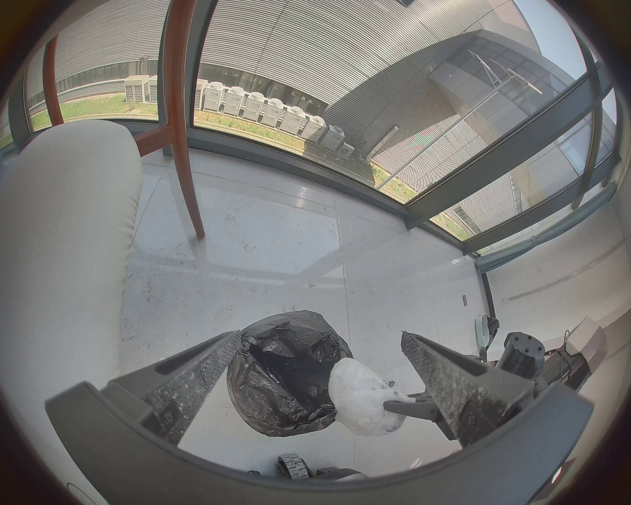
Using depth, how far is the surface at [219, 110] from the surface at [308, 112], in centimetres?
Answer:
35.4 cm
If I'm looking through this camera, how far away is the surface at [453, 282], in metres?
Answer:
1.335 m
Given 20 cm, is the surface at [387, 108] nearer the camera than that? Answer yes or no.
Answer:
no
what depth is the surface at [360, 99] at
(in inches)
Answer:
19.9 in
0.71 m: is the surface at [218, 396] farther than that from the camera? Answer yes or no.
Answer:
no
